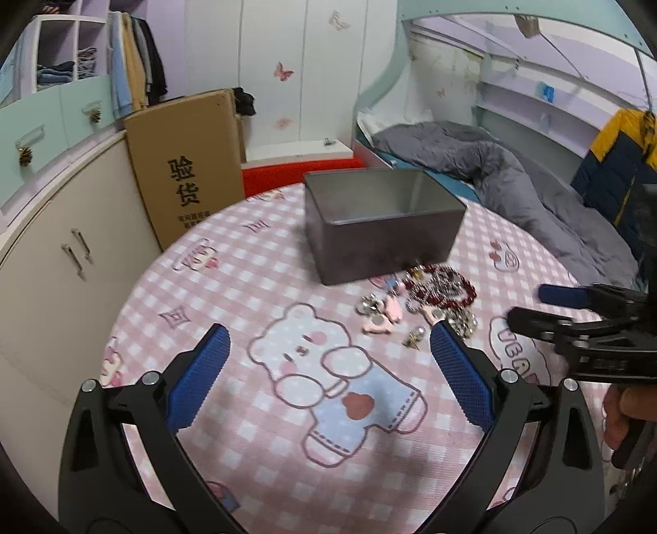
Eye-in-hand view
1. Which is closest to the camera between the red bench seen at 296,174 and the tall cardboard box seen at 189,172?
The tall cardboard box
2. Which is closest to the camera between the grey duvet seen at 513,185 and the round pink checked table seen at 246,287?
The round pink checked table
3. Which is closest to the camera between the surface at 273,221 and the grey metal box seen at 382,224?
The grey metal box seen at 382,224
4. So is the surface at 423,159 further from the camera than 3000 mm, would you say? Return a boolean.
False
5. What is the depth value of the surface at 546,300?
0.169 m
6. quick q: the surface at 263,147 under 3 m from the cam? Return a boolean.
True
